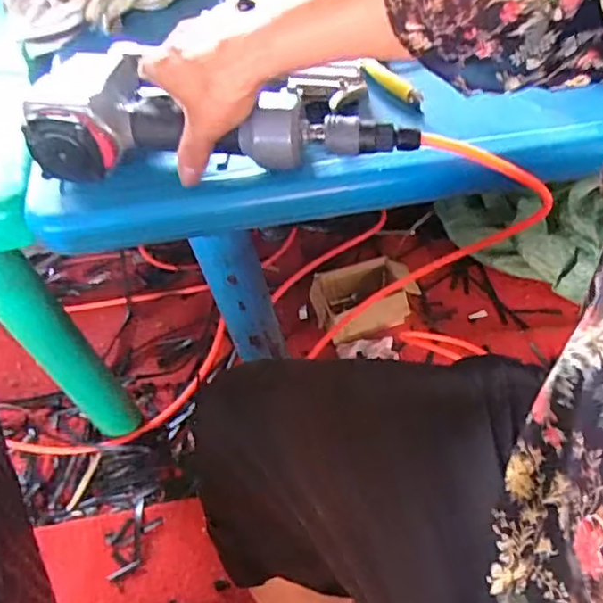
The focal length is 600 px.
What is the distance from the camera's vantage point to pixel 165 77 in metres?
0.448

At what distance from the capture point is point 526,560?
0.880 feet

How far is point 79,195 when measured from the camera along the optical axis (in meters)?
0.500

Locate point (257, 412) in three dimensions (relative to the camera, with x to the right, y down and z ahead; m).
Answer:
(-0.027, 0.079, 0.422)

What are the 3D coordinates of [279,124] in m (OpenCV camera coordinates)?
(-0.011, -0.129, 0.471)

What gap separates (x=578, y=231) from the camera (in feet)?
3.049

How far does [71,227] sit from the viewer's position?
0.493 metres

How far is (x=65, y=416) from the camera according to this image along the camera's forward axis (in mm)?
988

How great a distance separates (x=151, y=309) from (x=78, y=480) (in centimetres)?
33.0

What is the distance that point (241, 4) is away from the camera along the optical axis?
67.8 cm

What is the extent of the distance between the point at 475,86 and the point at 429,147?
7.8 cm

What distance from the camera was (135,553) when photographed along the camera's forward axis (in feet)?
2.681

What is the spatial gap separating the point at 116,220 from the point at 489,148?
0.299m

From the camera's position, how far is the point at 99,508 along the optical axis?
0.869 meters

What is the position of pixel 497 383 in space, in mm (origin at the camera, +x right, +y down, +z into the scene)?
(145, 61, 420)
